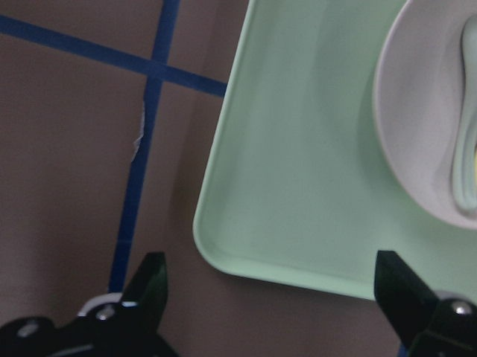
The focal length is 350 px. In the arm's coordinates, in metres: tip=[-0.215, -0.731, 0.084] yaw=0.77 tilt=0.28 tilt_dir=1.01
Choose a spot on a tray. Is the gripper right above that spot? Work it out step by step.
Tray: pixel (302, 198)
Spot straight below the gripper: (230, 216)
Offset right in the picture ~ 0.052 m
Offset up in the picture ~ 0.009 m
Picture right, in the arm's axes = (cos(yaw), sin(yaw)) = (cos(0.77), sin(0.77)) = (0.718, 0.696)
Picture up, in the arm's axes = (-sin(yaw), cos(yaw)) = (-0.696, 0.718)
Move = offset right * picture right + offset up * picture up = 0.052 * (0.718, 0.696) + 0.009 * (-0.696, 0.718) = (0.031, 0.043) m
Target = tip + move = (-0.215, -0.731) + (0.031, 0.043) = (-0.184, -0.688) m
Length of the move = sqrt(0.031**2 + 0.043**2) = 0.053 m
Lined up (within 0.02 m)? 0.053 >= 0.02, so no
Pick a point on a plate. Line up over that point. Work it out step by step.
Plate: pixel (419, 70)
Spot straight below the gripper: (230, 216)
Offset right in the picture ~ 0.136 m
Offset up in the picture ~ 0.100 m
Picture right, in the arm's axes = (cos(yaw), sin(yaw)) = (cos(0.77), sin(0.77)) = (0.718, 0.696)
Picture up, in the arm's axes = (-sin(yaw), cos(yaw)) = (-0.696, 0.718)
Move = offset right * picture right + offset up * picture up = 0.136 * (0.718, 0.696) + 0.100 * (-0.696, 0.718) = (0.028, 0.166) m
Target = tip + move = (-0.215, -0.731) + (0.028, 0.166) = (-0.187, -0.565) m
Length of the move = sqrt(0.028**2 + 0.166**2) = 0.168 m
Already lined up (within 0.02 m)? 0.168 >= 0.02, so no
